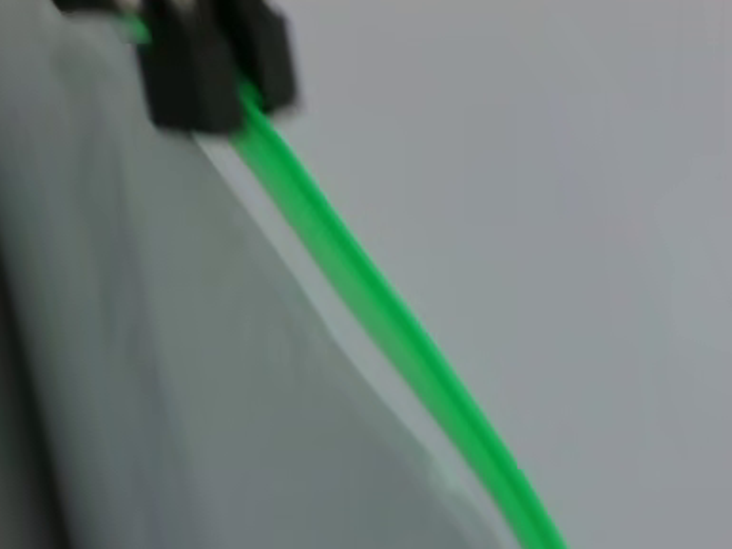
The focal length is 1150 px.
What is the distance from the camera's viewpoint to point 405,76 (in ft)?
1.63

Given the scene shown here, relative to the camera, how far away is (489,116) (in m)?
0.48

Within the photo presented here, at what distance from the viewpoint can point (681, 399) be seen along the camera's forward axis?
42.4 cm

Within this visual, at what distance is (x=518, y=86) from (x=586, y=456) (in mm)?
159

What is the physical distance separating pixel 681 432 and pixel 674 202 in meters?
0.09

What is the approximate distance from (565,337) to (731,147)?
103 millimetres

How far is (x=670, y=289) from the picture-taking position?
0.44 metres

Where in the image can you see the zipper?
[426, 377]

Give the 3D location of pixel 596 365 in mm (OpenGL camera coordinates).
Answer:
(85, -34, -434)

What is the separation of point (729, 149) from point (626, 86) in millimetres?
48

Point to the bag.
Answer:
[238, 491]

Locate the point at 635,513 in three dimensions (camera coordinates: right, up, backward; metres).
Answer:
(0.094, -0.084, -0.411)

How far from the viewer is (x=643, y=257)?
0.45m

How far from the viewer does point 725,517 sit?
0.41 metres

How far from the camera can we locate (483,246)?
45.6 cm

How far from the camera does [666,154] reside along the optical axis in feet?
1.53
